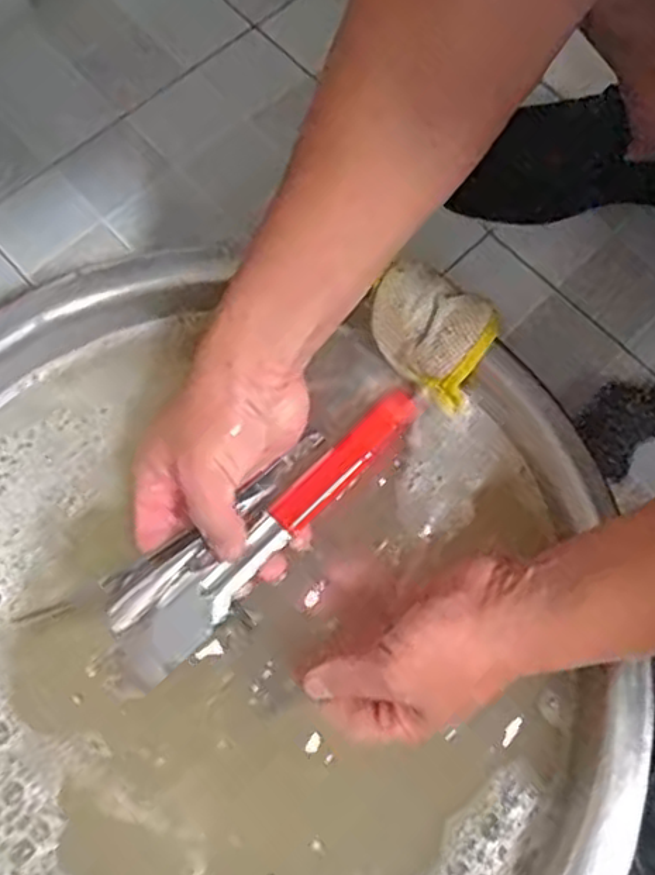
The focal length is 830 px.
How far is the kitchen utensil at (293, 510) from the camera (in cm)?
48.7
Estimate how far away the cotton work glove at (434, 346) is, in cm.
52.0
